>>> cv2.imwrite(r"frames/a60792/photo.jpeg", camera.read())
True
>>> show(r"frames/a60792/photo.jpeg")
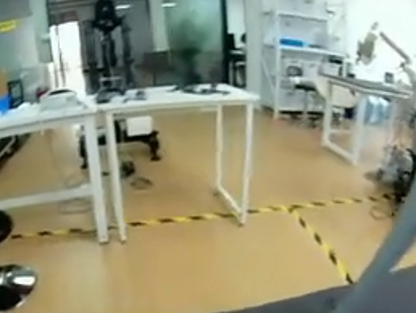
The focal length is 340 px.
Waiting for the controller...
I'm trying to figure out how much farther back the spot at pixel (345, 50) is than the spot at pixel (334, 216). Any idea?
2.56 metres

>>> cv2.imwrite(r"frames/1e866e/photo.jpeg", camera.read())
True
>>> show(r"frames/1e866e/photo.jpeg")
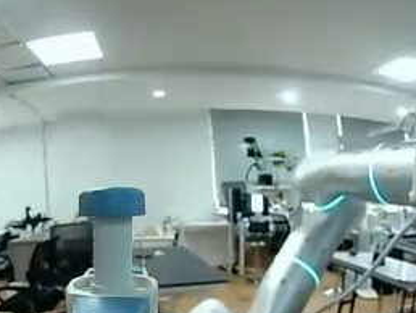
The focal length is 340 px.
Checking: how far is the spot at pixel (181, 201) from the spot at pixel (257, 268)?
1.51 metres

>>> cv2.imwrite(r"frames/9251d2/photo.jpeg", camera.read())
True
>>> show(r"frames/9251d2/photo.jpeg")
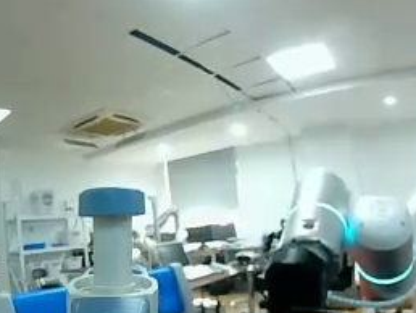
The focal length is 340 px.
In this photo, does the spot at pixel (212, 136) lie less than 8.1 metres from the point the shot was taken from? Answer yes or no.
yes

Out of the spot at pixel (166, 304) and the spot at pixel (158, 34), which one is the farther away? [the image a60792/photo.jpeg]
the spot at pixel (158, 34)

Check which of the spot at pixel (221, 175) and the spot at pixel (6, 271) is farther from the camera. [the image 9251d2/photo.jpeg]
the spot at pixel (221, 175)

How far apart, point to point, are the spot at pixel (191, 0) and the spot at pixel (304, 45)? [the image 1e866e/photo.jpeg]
1.35 metres

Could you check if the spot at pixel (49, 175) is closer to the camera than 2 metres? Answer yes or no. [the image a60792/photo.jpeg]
no

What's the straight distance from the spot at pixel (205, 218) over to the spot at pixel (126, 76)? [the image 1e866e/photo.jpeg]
2.52 metres

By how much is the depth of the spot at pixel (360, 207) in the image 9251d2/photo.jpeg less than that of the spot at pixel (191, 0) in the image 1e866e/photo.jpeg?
1.92 metres

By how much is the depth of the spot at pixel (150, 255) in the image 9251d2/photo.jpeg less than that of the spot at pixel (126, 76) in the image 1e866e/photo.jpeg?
0.76 metres

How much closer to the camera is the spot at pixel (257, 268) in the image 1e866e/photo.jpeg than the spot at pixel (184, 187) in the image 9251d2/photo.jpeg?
2.12 metres

